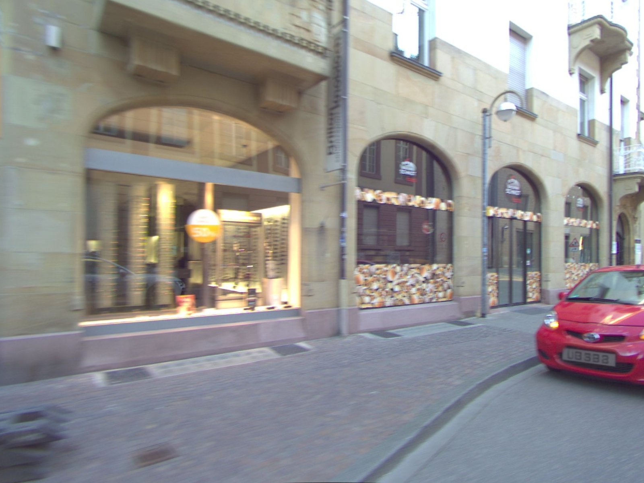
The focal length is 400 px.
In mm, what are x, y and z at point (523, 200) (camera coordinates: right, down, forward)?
(6079, -1200, 11768)

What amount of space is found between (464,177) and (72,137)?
7.55 meters

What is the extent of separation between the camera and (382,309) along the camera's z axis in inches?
296

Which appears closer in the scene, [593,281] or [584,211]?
[593,281]

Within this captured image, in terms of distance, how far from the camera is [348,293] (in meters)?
7.04

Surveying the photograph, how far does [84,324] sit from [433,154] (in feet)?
56.5

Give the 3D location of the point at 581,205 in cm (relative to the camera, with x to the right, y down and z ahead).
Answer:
(943, -126, 1411)

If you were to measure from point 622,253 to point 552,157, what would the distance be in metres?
6.92

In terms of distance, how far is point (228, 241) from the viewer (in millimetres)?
10185

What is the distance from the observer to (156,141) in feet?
26.0

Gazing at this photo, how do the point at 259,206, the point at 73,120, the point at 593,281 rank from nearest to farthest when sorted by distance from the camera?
the point at 73,120
the point at 593,281
the point at 259,206

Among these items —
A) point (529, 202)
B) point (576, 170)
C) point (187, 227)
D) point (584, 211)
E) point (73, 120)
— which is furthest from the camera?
point (584, 211)

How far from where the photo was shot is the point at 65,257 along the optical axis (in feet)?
15.2

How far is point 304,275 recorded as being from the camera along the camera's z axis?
6.55m

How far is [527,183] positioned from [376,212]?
12.1 m

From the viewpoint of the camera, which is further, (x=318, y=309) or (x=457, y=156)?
(x=457, y=156)

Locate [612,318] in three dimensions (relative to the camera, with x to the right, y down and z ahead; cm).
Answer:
(337, 86, 449)

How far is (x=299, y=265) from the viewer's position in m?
6.61

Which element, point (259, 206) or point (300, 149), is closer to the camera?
point (300, 149)

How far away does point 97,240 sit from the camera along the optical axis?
5363 mm

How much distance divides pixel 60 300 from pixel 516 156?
34.0 ft

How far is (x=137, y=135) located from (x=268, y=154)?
2430 millimetres

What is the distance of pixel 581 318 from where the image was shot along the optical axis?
15.4ft
